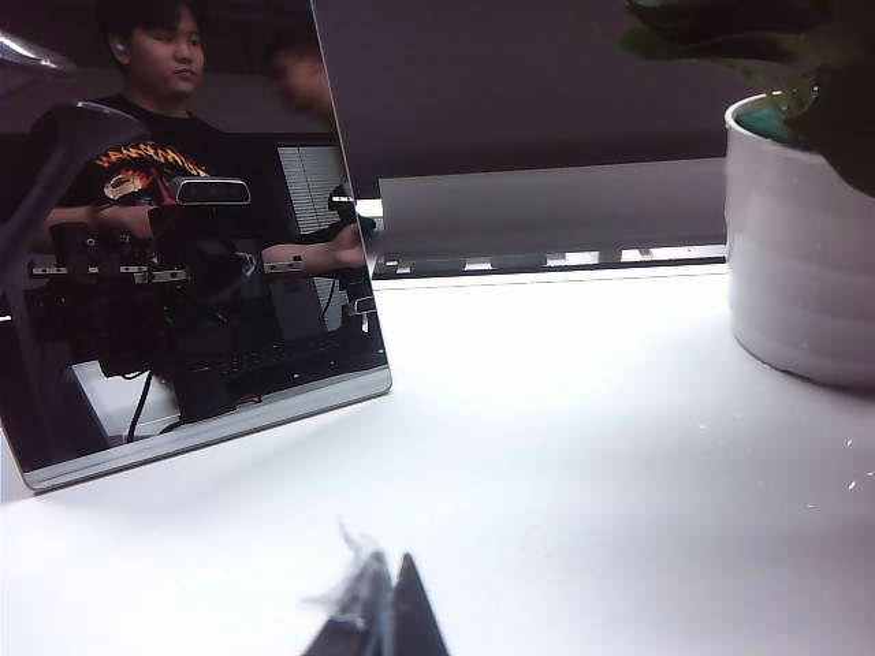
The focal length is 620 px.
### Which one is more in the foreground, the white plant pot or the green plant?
the green plant

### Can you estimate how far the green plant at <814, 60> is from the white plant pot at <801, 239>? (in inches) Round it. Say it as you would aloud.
four inches

